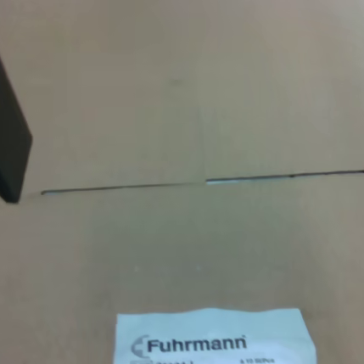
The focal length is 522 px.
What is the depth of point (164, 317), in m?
0.23
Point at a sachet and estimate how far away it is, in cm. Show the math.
Location: (216, 359)
Opposite edges: (114, 357), (316, 357)
Size in pixels = 316 - 114 = 202 px
Physical size ≈ 8.5 cm
Depth = focal length × physical size / size in pixels = 522 × 8.5 / 202 = 22.0 cm
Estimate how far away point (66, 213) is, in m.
0.26
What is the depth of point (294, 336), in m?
0.23
